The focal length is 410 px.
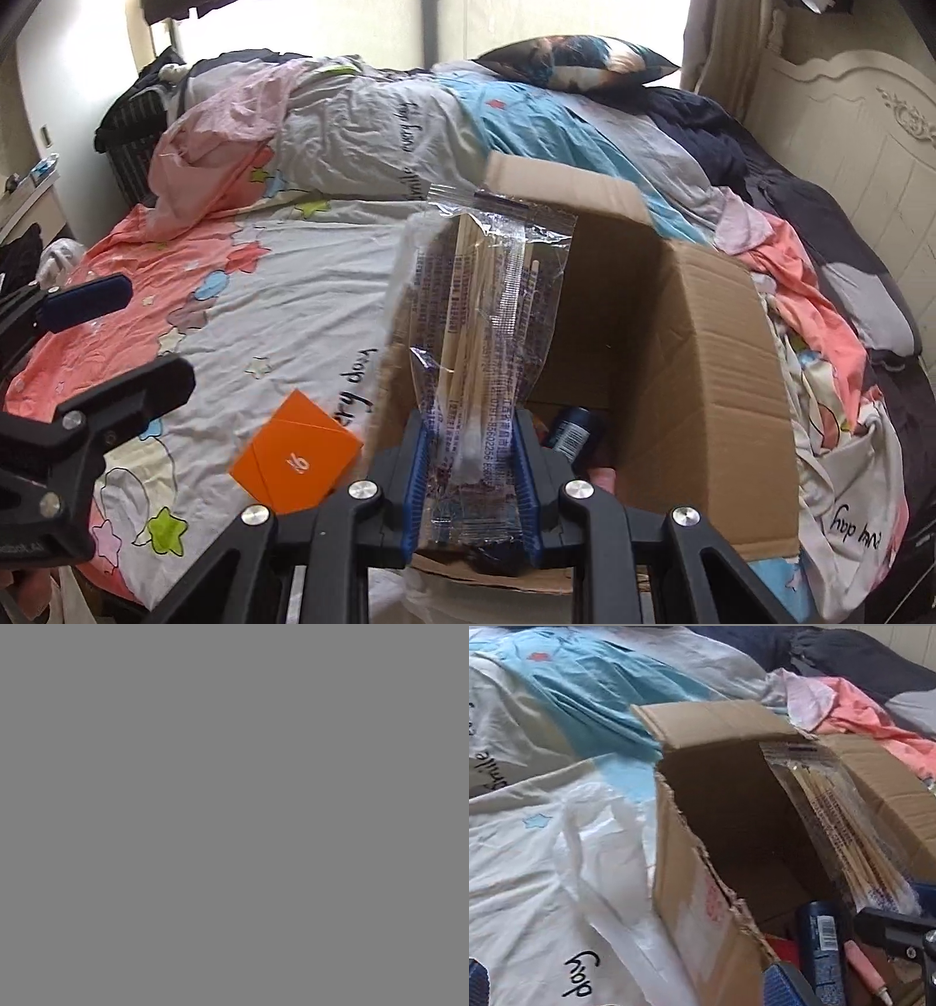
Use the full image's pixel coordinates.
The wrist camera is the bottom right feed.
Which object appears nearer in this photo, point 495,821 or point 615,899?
point 615,899

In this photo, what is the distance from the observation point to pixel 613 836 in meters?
0.387

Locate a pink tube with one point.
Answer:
[865,966]

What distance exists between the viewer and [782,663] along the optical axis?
80.9 cm

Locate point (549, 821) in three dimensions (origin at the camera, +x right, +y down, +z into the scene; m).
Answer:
(-0.186, 0.005, 0.481)

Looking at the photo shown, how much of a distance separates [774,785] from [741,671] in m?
0.415

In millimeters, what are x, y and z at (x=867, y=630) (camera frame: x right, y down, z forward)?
(585, -633, 1237)

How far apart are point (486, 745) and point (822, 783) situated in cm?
46.3

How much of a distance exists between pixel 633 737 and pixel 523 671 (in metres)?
0.202

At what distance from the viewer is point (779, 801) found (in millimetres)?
420

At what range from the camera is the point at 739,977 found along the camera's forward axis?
0.759ft

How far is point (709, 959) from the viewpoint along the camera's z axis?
0.894ft

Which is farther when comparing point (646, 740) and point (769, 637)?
point (769, 637)

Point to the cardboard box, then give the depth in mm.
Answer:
(708,906), 253 mm

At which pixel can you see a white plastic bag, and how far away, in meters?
(627,865), 0.388 meters

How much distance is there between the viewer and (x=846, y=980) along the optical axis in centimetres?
31.2

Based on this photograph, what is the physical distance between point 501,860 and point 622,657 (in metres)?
0.410

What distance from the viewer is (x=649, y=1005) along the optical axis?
0.316 m

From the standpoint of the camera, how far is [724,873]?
43.5 cm

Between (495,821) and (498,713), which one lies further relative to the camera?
(498,713)
